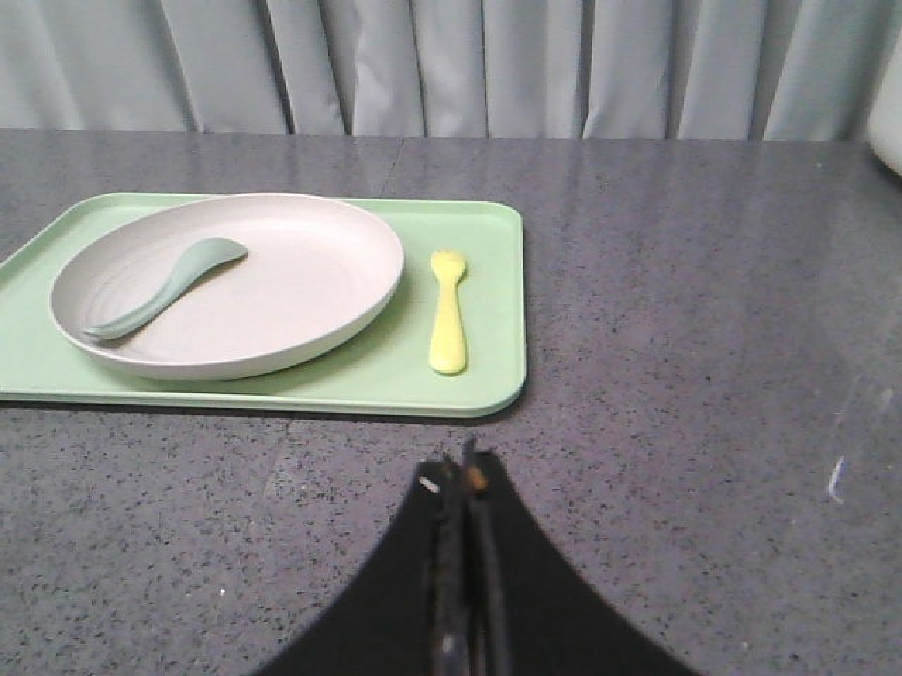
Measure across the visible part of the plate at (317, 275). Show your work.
Actual span ≈ 21.8 cm
Opposite edges: (53, 316), (403, 258)
Span in the image = √((403 − 53)² + (316 − 258)²) = 355 px
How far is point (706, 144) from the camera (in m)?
0.73
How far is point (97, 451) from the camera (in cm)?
36.8
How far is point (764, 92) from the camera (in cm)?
72.1
